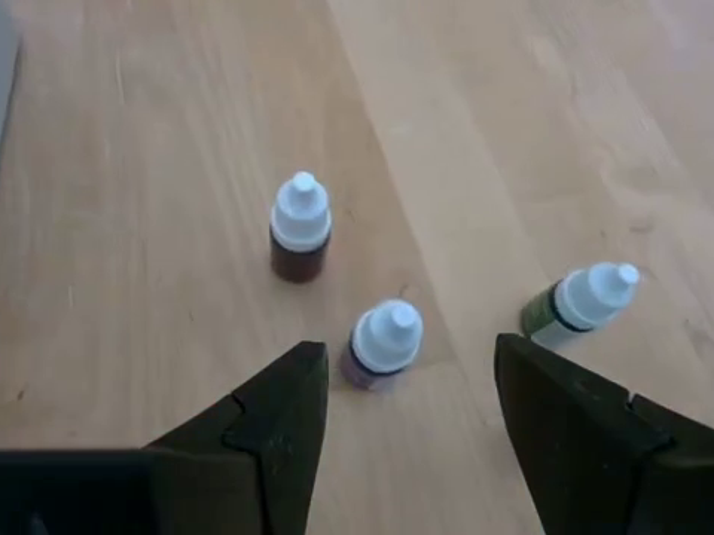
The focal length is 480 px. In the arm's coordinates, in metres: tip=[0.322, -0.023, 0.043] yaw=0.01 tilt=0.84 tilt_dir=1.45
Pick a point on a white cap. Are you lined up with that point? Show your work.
White cap: at (299, 210)
Spot straight below the gripper: (396, 376)
Offset right in the image ≈ -0.029 m
Offset up in the image ≈ 0.040 m
Image right, in the arm's axes = (cos(yaw), sin(yaw)) = (cos(0.01), sin(0.01)) = (1.000, 0.010)
Image up, in the arm's axes = (-sin(yaw), cos(yaw)) = (-0.010, 1.000)
Move = offset right · image right + offset up · image up = -0.029 · (1.000, 0.010) + 0.040 · (-0.010, 1.000) = (-0.029, 0.040) m
New position = tip + move = (0.322, -0.023) + (-0.029, 0.040) = (0.293, 0.017) m
Length of the move = √((-0.029)² + 0.040²) = 0.049 m
Lined up (within 0.02 m)? 0.049 ≥ 0.02, so no
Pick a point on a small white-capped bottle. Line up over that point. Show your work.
Small white-capped bottle: at (580, 303)
Spot straight below the gripper: (396, 376)
Offset right in the image ≈ 0.055 m
Offset up in the image ≈ 0.022 m
Image right, in the arm's axes = (cos(yaw), sin(yaw)) = (cos(0.01), sin(0.01)) = (1.000, 0.010)
Image up, in the arm's axes = (-sin(yaw), cos(yaw)) = (-0.010, 1.000)
Move = offset right · image right + offset up · image up = 0.055 · (1.000, 0.010) + 0.022 · (-0.010, 1.000) = (0.055, 0.023) m
New position = tip + move = (0.322, -0.023) + (0.055, 0.023) = (0.377, 0.000) m
Length of the move = √(0.055² + 0.023²) = 0.060 m
Lined up to begin with (within 0.02 m)? 0.060 ≥ 0.02, so no
